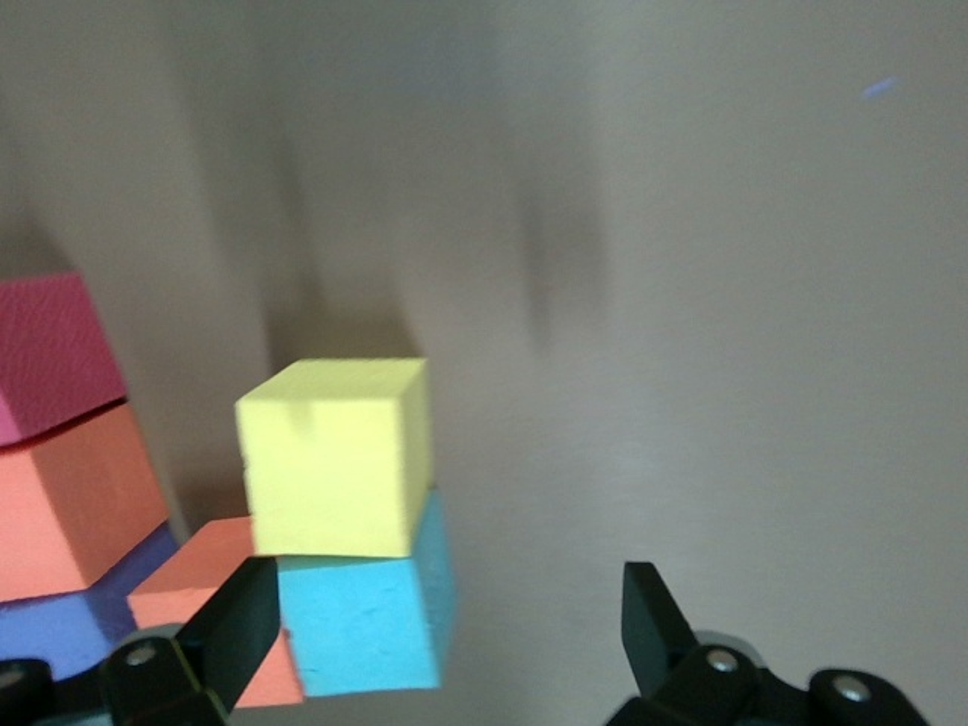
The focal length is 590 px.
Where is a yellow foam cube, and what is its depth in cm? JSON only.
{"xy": [335, 431], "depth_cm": 20.7}
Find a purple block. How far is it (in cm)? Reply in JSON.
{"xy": [68, 631], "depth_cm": 24.0}
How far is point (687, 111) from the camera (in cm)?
22.8
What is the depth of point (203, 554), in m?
0.26
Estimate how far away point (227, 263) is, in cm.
25.7
